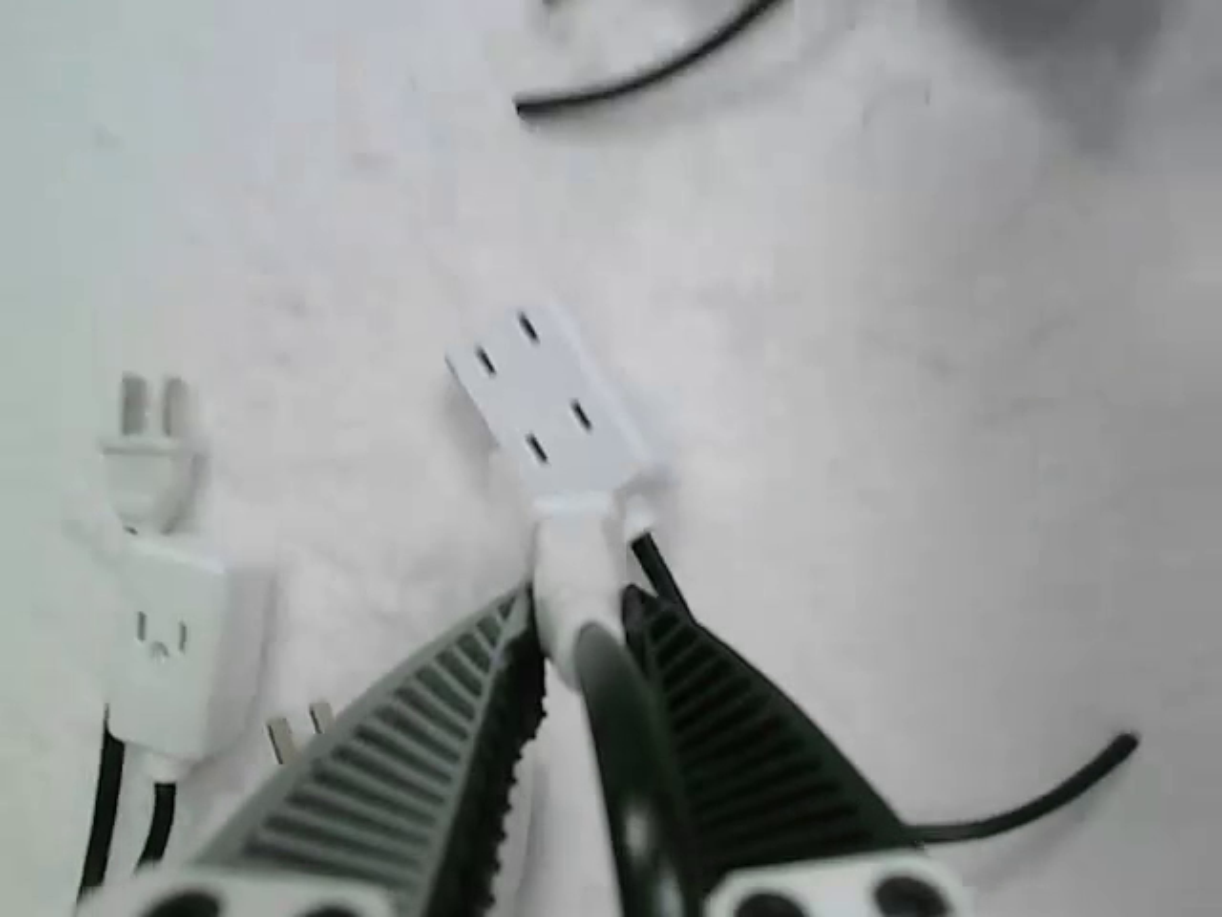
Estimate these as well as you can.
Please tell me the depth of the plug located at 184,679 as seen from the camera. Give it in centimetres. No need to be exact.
About 21 cm.

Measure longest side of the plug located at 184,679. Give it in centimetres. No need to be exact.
It's 6 cm long.

